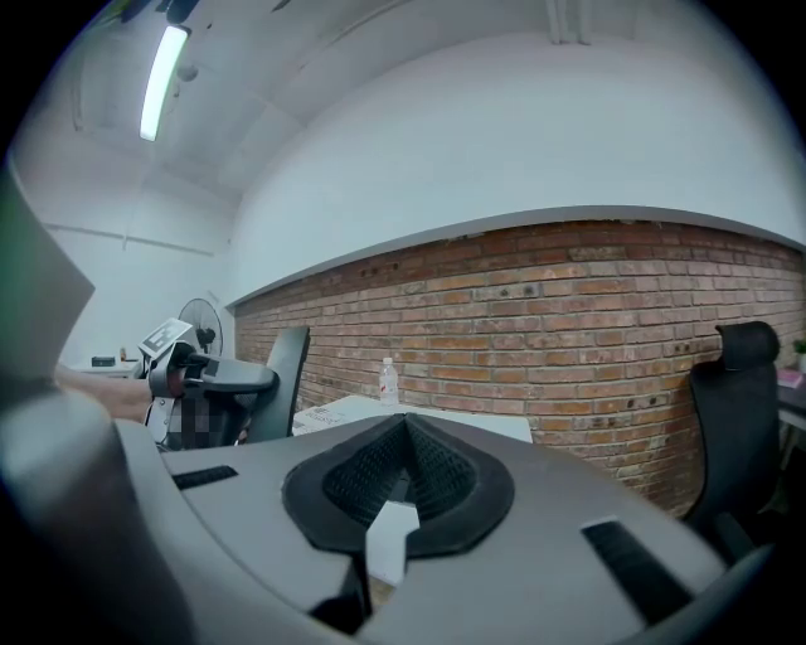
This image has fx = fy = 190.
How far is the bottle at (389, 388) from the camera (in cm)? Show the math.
True span ≈ 17.3 cm
Edges: (389, 358), (389, 405)
Apparent span = 405 - 358 = 47 px
Distance = focal length × true span / apparent span = 190 × 17.3 / 47 = 69.9 cm
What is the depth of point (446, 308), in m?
0.743
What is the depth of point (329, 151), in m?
0.992
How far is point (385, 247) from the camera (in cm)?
78.0
